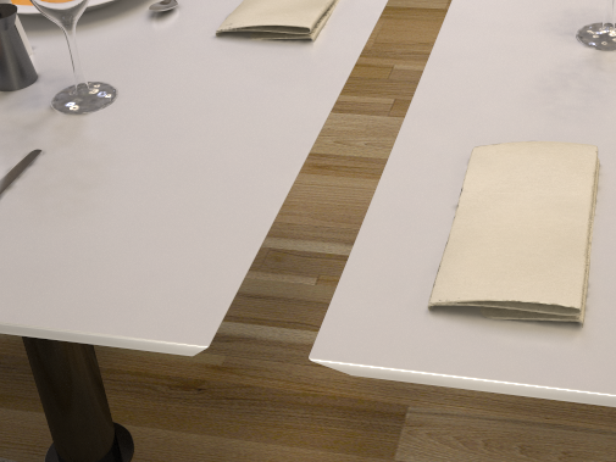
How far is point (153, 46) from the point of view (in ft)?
4.92

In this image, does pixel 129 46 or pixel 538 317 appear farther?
pixel 129 46

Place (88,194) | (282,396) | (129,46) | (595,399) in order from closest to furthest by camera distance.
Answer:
(595,399) → (88,194) → (129,46) → (282,396)

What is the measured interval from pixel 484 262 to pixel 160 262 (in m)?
0.32

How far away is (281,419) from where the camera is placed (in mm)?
1964

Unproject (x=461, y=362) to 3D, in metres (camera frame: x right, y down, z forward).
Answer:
(0.13, 0.11, 0.95)

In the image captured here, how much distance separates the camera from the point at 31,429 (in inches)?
79.2

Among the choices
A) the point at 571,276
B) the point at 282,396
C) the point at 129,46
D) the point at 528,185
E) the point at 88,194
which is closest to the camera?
the point at 571,276

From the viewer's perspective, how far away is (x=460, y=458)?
6.06 ft

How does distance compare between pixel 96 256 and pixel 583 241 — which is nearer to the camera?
pixel 583 241

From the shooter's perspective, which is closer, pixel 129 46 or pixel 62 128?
pixel 62 128

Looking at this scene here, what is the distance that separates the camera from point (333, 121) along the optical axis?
9.10 feet

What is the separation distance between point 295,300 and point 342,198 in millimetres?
364

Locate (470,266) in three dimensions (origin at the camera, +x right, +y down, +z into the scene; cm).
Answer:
(15, 3, 103)

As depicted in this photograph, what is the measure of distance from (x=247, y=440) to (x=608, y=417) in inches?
24.8

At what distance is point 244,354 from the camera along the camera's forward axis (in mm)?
2109

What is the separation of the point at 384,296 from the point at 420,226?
11cm

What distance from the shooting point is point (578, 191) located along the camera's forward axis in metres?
1.10

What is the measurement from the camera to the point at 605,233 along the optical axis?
107 centimetres

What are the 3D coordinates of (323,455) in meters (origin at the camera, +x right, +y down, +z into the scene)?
(0.03, 0.38, 1.89)

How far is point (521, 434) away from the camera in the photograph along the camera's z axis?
6.15 feet

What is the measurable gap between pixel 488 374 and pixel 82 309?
391mm

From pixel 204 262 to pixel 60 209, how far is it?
7.9 inches
